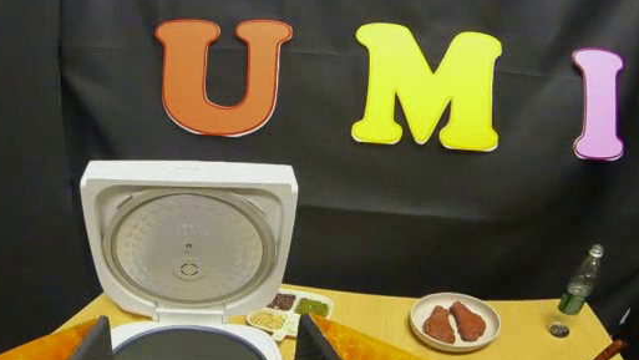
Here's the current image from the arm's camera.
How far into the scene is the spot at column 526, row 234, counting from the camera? The z-distance from the camera to the spot at column 526, row 234 is 0.881 meters.
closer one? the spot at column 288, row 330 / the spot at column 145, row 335 Checking the spot at column 288, row 330 against the spot at column 145, row 335, the one with less depth is the spot at column 145, row 335.
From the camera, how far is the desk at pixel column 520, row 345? The camera is separated from the desk at pixel column 520, row 345 by 0.649 meters.
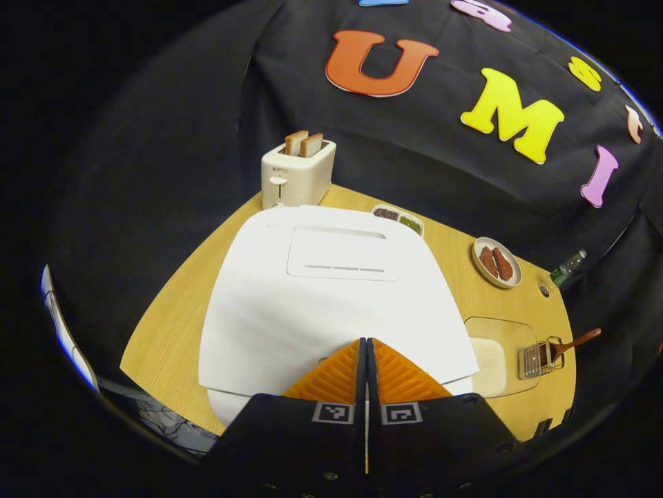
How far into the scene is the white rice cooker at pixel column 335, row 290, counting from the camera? The z-distance from the camera to the white rice cooker at pixel column 335, row 290 is 0.199 meters.
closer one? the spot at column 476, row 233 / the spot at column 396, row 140 Checking the spot at column 476, row 233 against the spot at column 396, row 140, the one with less depth is the spot at column 396, row 140.
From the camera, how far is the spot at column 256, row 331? The camera is separated from the spot at column 256, row 331 by 0.160 meters.
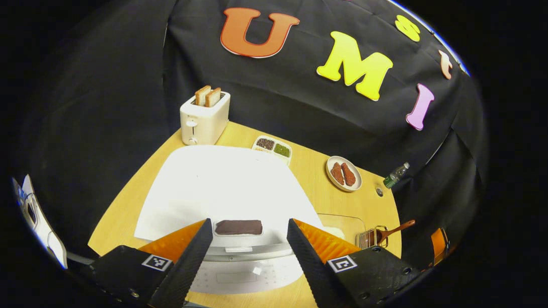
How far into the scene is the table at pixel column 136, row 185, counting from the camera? The z-distance from the camera to the table at pixel column 136, row 185 is 0.332 meters.
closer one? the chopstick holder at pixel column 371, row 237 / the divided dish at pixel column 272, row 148 Checking the chopstick holder at pixel column 371, row 237 against the divided dish at pixel column 272, row 148, the one with less depth is the chopstick holder.
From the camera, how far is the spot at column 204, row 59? The camera is separated from the spot at column 204, row 59 by 0.547 meters.
